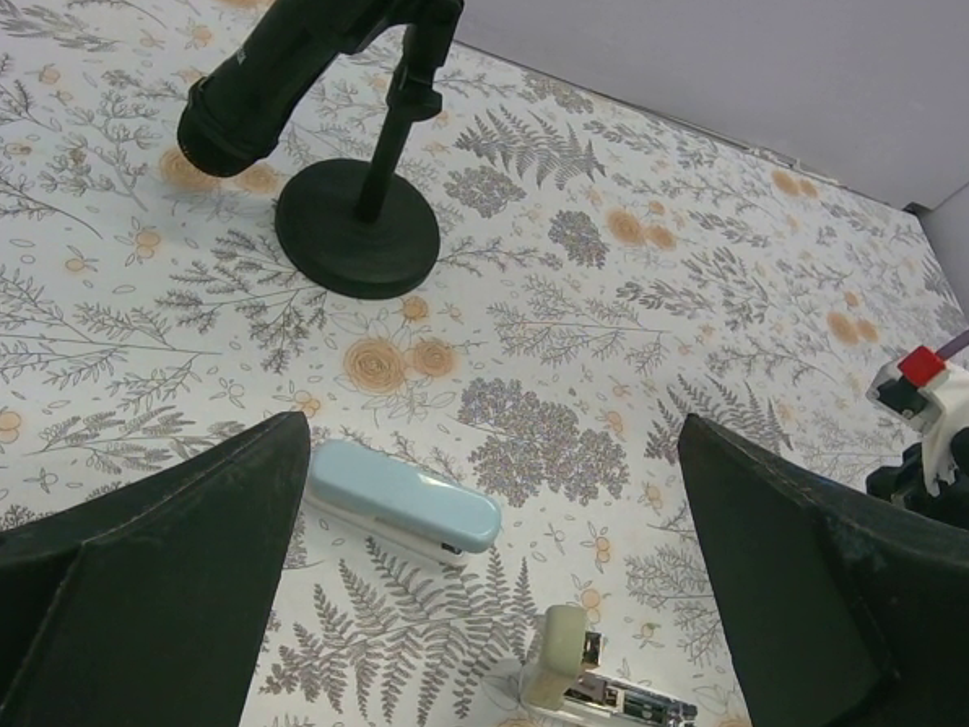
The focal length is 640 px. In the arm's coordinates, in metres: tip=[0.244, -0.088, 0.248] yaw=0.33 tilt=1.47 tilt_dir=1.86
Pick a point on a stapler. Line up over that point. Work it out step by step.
Stapler: pixel (443, 521)
Where the gripper would land: (303, 612)
Gap right in the picture ≈ 0.054 m
Gap up in the picture ≈ 0.041 m
Picture right, in the arm's axes = (cos(yaw), sin(yaw)) = (cos(0.33), sin(0.33)) = (0.946, 0.324)
Picture up, in the arm's axes = (-sin(yaw), cos(yaw)) = (-0.324, 0.946)
Move = gap right * picture right + gap up * picture up = 0.054 * (0.946, 0.324) + 0.041 * (-0.324, 0.946) = (0.038, 0.056) m
New position = tip + move = (0.244, -0.088) + (0.038, 0.056) = (0.282, -0.032) m
Distance to move = sqrt(0.038^2 + 0.056^2) = 0.068 m
Already lined up (within 0.02 m)? 0.068 >= 0.02, so no
